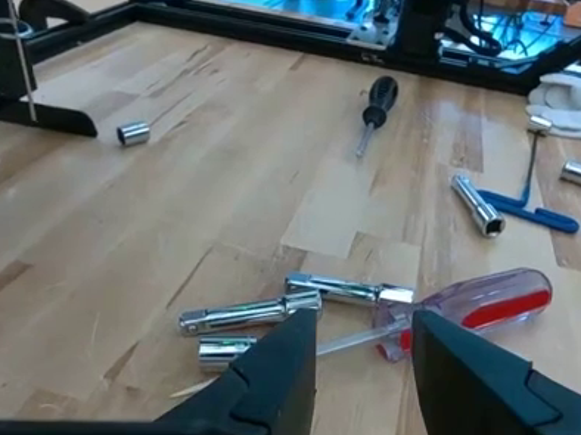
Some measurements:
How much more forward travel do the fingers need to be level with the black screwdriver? 387 millimetres
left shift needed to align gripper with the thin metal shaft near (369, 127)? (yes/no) no
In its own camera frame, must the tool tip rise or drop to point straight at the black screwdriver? up
